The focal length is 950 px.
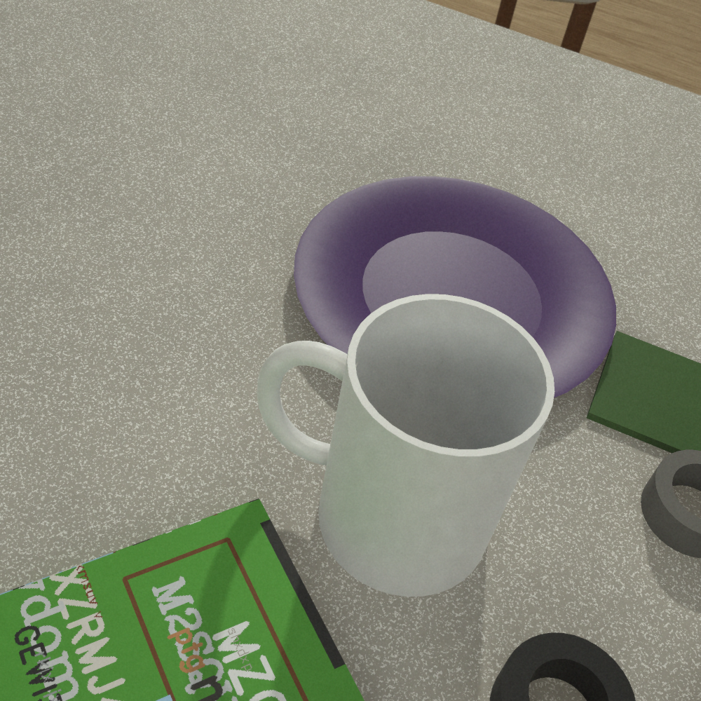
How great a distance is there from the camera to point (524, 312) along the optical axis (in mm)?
526

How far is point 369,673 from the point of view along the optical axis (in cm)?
38.4

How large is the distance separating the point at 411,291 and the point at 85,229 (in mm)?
187

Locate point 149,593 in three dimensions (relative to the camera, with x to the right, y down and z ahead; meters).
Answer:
(-0.081, 0.098, 0.382)

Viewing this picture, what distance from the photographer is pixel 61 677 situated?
355 millimetres

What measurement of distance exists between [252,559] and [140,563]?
4.6 centimetres

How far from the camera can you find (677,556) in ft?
1.441

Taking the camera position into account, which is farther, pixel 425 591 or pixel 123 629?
pixel 425 591

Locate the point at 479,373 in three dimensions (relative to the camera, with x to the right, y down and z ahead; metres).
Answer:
(0.055, 0.010, 0.402)

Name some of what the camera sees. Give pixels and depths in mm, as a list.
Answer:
- plate (458,258): 549 mm

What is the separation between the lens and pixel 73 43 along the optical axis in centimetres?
64.9

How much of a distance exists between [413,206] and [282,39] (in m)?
0.204

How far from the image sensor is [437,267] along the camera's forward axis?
0.541 m

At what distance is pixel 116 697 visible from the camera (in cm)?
35.3

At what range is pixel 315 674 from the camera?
369mm

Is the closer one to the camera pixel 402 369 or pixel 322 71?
pixel 402 369

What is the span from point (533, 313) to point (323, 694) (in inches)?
9.83

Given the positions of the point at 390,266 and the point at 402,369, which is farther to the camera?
the point at 390,266
